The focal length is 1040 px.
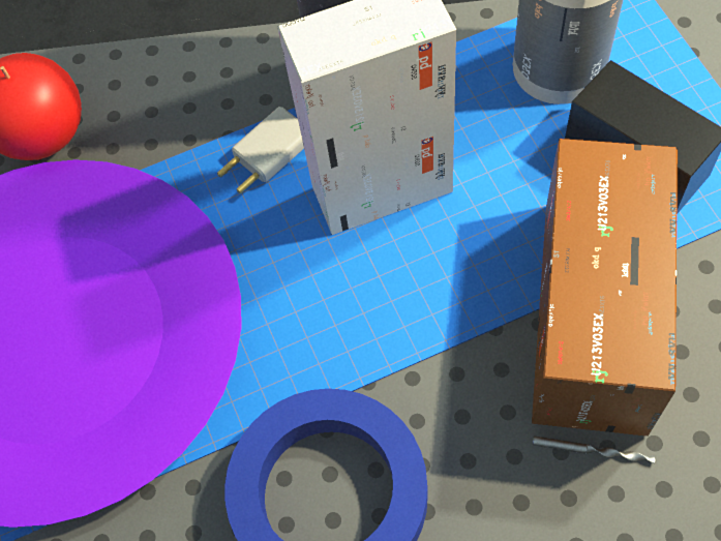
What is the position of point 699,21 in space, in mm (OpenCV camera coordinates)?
(239, -175, 733)

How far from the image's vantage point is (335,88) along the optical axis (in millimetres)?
541

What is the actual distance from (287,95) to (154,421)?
25.1 cm

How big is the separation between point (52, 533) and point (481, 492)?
0.252 m

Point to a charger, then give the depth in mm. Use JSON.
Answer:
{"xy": [267, 147], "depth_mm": 692}

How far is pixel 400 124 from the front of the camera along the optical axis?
0.592m

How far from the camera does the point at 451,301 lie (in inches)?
25.60

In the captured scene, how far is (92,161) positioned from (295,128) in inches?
5.43

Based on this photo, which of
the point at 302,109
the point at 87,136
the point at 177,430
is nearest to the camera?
the point at 302,109

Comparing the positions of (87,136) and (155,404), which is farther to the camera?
(87,136)

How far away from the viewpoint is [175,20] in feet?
5.627

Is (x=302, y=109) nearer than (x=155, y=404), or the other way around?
(x=302, y=109)

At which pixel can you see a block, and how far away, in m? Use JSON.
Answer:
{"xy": [647, 121], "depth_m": 0.637}

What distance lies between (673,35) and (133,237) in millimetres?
396

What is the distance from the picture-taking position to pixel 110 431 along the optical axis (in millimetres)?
621

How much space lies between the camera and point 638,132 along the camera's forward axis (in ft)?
2.079

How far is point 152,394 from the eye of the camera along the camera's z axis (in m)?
0.629

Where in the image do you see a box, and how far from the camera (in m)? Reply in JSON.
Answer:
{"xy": [608, 289], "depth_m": 0.559}

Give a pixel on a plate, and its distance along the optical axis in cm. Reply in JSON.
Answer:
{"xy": [74, 338], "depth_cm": 65.3}

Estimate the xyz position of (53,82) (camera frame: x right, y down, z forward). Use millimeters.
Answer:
(-201, -123, 678)

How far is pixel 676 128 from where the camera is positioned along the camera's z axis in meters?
0.633
